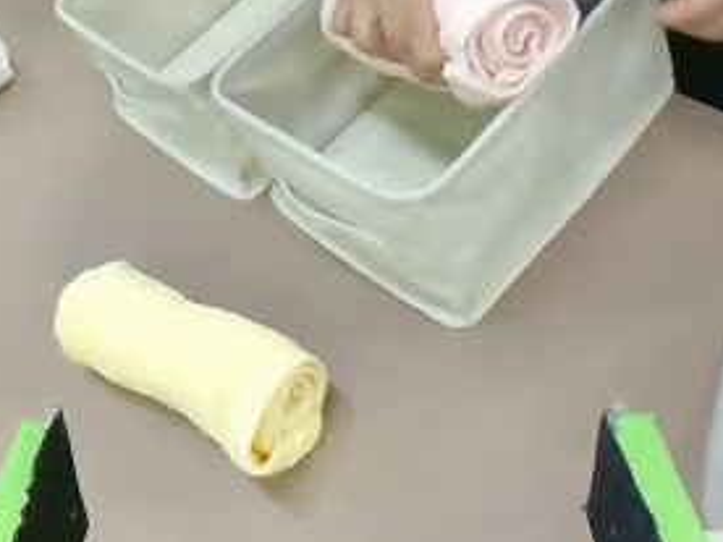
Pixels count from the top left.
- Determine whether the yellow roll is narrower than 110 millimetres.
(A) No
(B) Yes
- (B)
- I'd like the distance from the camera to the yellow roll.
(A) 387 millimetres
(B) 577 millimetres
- (B)
